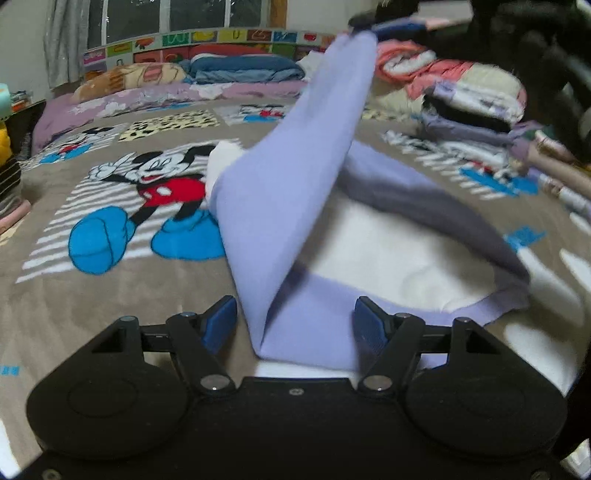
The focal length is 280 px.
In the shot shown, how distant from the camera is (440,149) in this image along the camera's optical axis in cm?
53.8

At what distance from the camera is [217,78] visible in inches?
41.34

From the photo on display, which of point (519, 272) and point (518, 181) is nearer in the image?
point (519, 272)

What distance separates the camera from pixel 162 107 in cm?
94.5

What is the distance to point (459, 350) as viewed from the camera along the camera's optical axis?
0.066 m

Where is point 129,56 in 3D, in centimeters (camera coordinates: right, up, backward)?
(-96.6, 104.3, -110.5)

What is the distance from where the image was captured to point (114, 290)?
0.550 ft

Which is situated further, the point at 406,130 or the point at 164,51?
the point at 164,51

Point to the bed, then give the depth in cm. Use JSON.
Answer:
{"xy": [92, 314], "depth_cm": 14.7}

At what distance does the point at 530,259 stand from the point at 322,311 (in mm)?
257

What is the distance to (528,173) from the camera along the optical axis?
0.435 m

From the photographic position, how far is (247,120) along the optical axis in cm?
63.6

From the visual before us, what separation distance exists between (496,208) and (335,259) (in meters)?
0.292

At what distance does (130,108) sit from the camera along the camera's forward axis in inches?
36.17

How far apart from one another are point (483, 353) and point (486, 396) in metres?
0.026

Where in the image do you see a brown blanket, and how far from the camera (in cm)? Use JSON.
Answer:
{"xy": [111, 294], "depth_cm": 16.4}

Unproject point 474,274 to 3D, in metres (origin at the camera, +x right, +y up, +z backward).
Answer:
(0.154, -0.032, -0.201)

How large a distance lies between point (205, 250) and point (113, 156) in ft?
1.351

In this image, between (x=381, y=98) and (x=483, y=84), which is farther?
(x=381, y=98)
